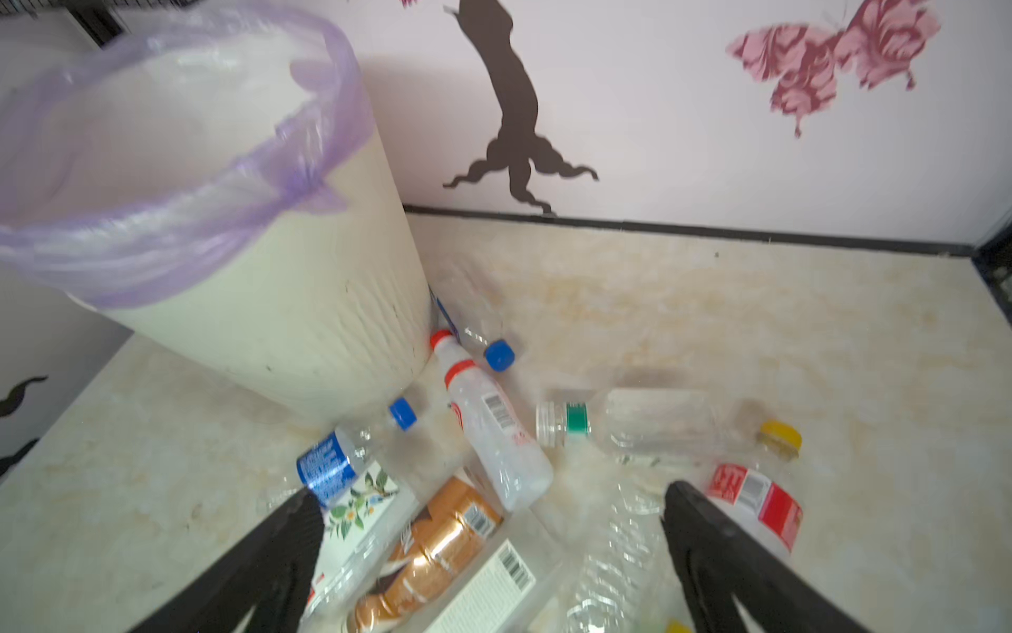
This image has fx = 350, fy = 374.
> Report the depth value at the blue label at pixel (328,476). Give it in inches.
Around 13.1 in
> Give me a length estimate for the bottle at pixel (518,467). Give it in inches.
Around 7.9 in
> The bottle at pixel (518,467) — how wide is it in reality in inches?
Around 2.0 in
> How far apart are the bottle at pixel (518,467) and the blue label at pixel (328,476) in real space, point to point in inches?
Around 7.0 in
